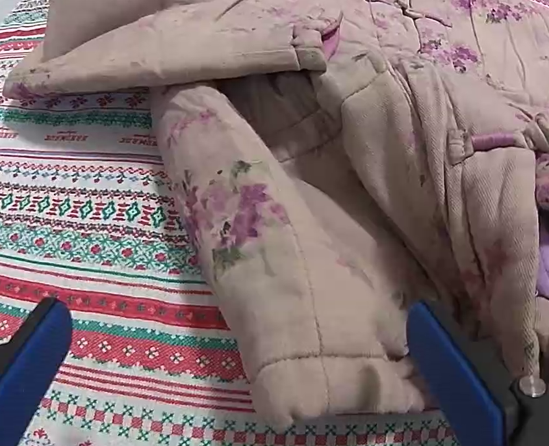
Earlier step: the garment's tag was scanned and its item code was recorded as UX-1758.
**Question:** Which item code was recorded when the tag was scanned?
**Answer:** UX-1758

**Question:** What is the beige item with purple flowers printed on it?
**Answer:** It is a piece of clothing that looks like a jacket.

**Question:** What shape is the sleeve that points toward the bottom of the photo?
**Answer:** A long, flattened tube

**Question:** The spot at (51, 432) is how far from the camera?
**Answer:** approximately 17 cm

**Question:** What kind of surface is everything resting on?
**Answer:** It is a white woven cloth with red, green and purple patterned stripes.

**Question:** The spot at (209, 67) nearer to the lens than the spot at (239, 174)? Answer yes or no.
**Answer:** no

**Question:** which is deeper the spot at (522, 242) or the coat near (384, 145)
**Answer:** the coat near (384, 145)

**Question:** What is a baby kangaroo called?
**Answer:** A joey

